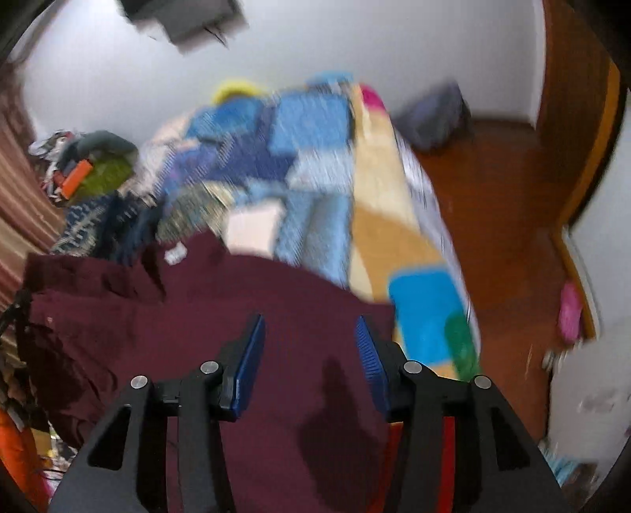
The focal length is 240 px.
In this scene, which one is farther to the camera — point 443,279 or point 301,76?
point 301,76

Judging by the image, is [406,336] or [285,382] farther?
[406,336]

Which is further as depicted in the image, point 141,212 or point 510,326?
point 510,326

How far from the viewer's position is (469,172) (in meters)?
1.00

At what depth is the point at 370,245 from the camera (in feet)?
0.89

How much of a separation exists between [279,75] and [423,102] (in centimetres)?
80.4

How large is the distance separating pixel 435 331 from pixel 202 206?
14.86 inches

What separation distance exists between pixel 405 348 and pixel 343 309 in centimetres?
7.1

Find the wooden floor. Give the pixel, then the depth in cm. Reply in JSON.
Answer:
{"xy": [504, 252], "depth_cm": 74.7}

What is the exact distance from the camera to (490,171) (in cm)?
96.6

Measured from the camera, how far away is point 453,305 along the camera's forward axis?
0.23 metres

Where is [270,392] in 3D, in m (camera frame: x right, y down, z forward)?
(-0.030, 0.109, 0.181)

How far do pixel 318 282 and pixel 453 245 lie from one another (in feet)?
2.70

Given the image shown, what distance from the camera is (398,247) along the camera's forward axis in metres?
0.27

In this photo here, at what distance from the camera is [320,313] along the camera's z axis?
0.743ft

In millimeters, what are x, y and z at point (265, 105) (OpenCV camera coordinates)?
(-113, -426, 564)

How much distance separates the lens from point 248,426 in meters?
0.16

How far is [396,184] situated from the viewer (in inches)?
17.47
